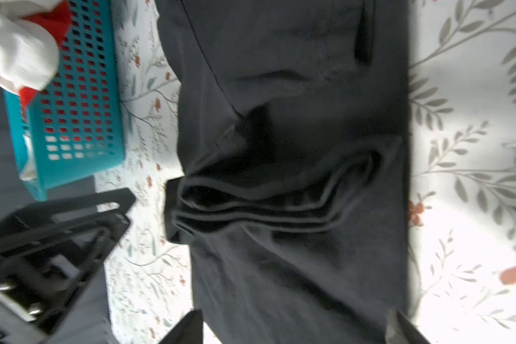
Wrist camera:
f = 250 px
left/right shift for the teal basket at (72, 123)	Left: 289 mm.
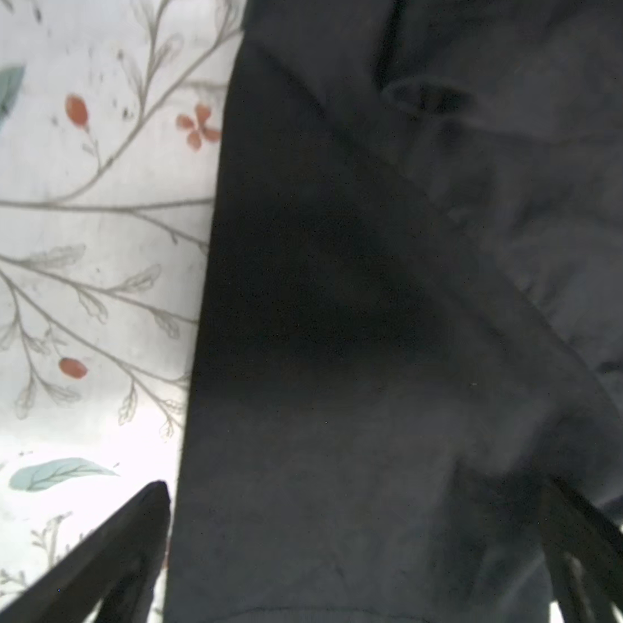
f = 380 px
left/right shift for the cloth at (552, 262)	Right: 70 mm.
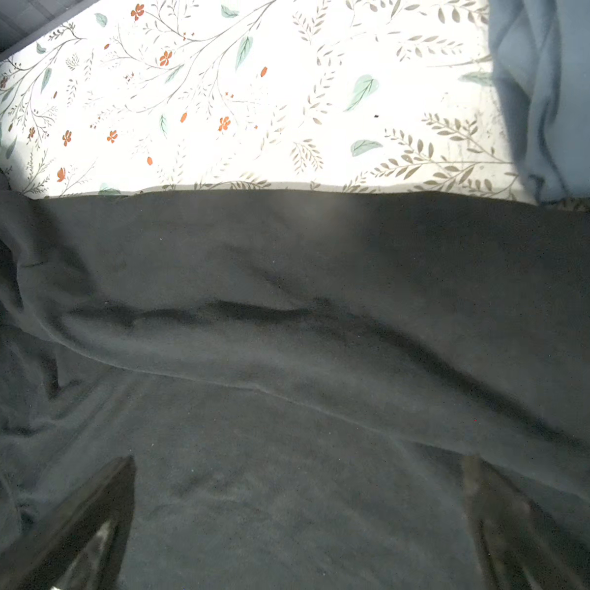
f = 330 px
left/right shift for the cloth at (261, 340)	Left: 22 mm.
